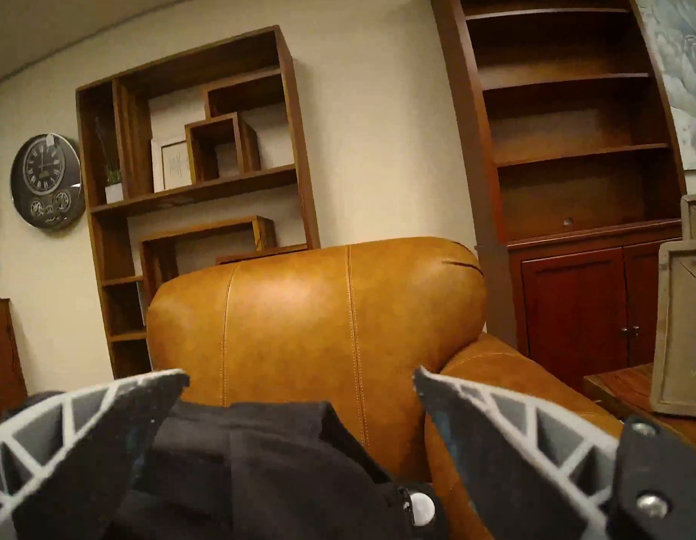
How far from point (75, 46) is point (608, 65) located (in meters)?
2.931

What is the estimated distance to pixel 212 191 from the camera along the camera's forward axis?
5.593ft

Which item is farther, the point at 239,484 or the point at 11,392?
the point at 11,392

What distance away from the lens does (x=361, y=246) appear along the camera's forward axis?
88.9 cm

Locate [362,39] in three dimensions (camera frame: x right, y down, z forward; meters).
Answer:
(0.088, -1.155, 1.788)

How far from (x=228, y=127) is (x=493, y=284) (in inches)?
54.21

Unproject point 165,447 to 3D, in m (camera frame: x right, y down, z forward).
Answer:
(-0.078, 0.078, 0.145)

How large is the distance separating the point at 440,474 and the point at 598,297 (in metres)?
1.216

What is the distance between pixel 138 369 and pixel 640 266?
7.831 feet

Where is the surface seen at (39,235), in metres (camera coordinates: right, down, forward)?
(-1.865, -0.222, 1.900)

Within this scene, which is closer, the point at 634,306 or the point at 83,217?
the point at 634,306

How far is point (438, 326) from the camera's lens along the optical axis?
2.525 feet

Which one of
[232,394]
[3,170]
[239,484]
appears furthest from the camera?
[3,170]

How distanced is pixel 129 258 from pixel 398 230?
1.475 meters

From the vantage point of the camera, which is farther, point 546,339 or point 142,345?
point 142,345

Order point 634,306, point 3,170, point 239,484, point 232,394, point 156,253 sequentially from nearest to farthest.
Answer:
point 239,484
point 232,394
point 634,306
point 156,253
point 3,170

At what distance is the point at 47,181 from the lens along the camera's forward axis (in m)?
1.829

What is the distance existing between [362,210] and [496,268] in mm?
672

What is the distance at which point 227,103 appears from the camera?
1701 millimetres

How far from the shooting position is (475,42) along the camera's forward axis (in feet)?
5.431

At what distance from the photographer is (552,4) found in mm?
1641

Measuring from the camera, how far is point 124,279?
167.3 cm

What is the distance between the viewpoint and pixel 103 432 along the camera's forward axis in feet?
0.226
